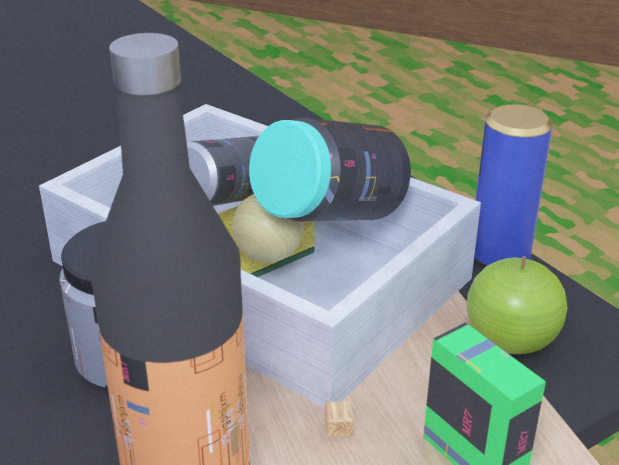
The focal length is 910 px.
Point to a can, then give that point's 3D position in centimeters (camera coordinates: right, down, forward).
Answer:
(511, 181), at (16.1, -4.1, 72.7)

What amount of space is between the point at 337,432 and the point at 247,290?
0.115 meters

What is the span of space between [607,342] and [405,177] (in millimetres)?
201

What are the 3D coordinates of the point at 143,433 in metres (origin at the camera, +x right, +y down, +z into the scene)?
(-0.088, 0.107, 0.482)

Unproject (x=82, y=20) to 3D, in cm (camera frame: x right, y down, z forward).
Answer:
(-32.2, -30.0, 128.8)

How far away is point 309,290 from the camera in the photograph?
0.748 metres

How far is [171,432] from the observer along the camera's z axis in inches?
18.80

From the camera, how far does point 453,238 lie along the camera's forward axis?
27.79 inches

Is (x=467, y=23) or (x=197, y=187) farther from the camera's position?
(x=467, y=23)

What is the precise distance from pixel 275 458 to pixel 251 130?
34.3 centimetres

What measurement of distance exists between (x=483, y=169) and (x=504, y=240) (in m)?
0.064

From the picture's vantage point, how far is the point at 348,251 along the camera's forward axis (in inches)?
31.34

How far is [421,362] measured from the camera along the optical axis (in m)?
0.678

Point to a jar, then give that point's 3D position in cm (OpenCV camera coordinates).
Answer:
(329, 170), at (1.4, -4.4, 64.8)

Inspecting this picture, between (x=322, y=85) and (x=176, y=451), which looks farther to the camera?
(x=322, y=85)

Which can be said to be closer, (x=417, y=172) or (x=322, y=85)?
(x=417, y=172)

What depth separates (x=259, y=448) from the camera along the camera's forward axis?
1.986ft

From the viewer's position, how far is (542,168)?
0.730 metres

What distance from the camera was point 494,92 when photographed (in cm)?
329.6
